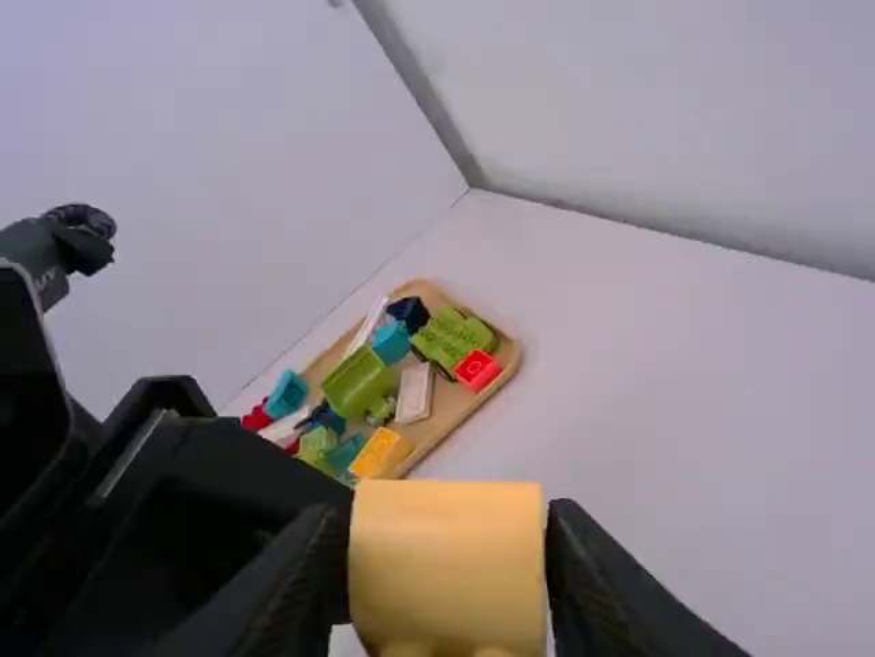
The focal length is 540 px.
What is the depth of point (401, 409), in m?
0.504
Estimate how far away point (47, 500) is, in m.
0.109
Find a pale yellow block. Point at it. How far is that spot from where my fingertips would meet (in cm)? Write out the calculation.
Where the fingertips would meet: at (443, 531), depth ≈ 9.5 cm
Pale yellow block: at (445, 555), depth ≈ 8.5 cm
Forward = object depth − fingertip depth = 8.5 − 9.5 = -1.0 cm
Right of the fingertips ≈ 0.0 cm
Down from the fingertips ≈ 0.0 cm
Straight-line distance = √(forward² + right² + down²) = √((-1.0)² + 0.0² + 0.0²) = 1.0 cm
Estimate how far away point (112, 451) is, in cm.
12.4
